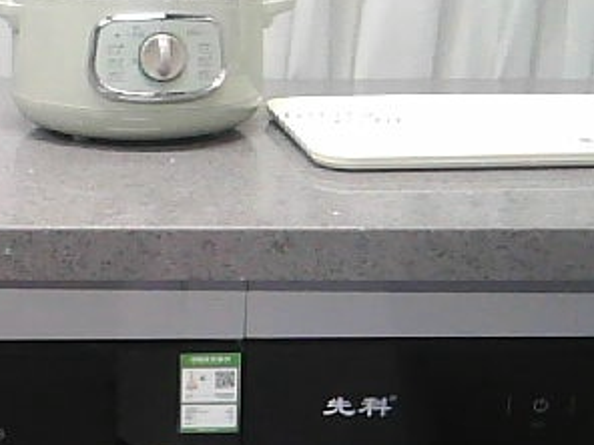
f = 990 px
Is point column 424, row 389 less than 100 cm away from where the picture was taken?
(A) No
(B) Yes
(B)
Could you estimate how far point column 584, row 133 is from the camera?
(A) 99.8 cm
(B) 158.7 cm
(A)
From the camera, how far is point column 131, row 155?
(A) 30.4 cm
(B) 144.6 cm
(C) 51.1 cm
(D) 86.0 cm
(D)
